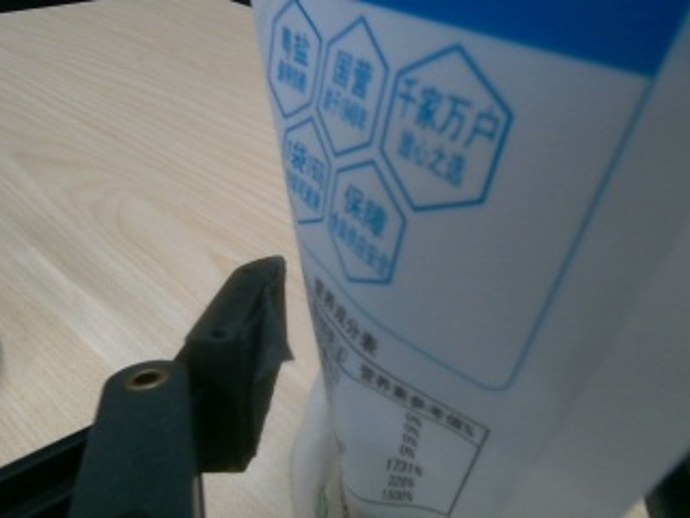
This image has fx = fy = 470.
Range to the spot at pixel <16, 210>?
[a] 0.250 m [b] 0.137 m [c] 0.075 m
a
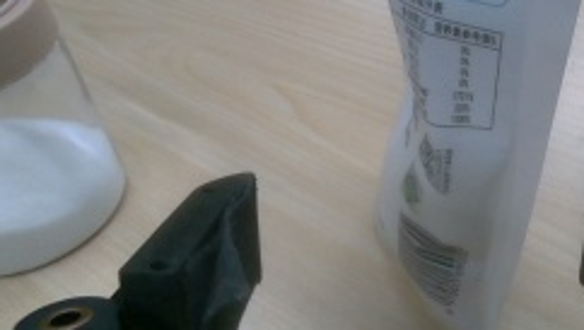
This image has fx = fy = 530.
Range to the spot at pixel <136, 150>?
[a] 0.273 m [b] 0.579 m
a
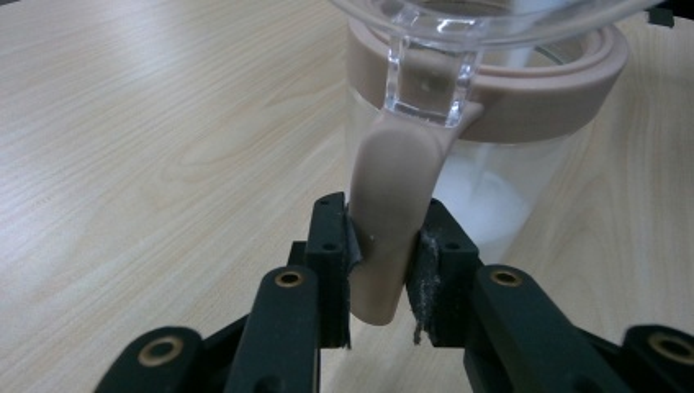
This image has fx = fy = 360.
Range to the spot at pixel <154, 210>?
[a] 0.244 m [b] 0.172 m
b
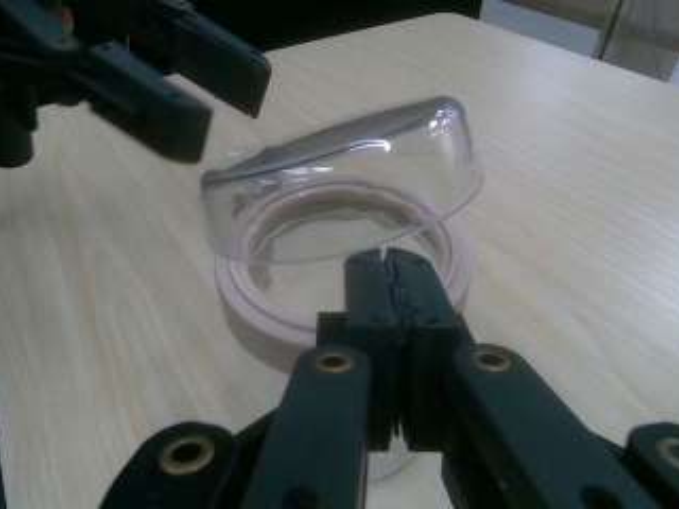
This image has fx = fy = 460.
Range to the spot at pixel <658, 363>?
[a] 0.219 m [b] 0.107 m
a
